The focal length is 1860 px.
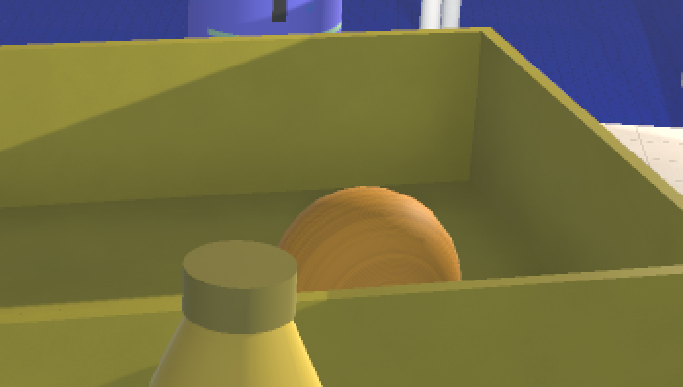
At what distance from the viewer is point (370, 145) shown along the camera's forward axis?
0.84m

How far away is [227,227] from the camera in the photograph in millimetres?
799

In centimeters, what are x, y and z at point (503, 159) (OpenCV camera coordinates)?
(7.1, -1.5, 82.0)

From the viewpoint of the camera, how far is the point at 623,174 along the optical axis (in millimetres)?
702

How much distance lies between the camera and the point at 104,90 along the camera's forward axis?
31.43 inches

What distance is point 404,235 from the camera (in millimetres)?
651

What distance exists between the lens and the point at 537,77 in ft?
2.57

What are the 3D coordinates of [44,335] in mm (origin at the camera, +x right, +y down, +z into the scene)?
(-89, 42, 552)

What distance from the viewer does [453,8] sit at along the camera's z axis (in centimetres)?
291.3

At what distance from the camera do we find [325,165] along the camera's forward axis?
2.761 feet

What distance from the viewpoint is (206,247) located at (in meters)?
0.49

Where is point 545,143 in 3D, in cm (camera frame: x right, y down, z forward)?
(8.4, -2.1, 77.4)
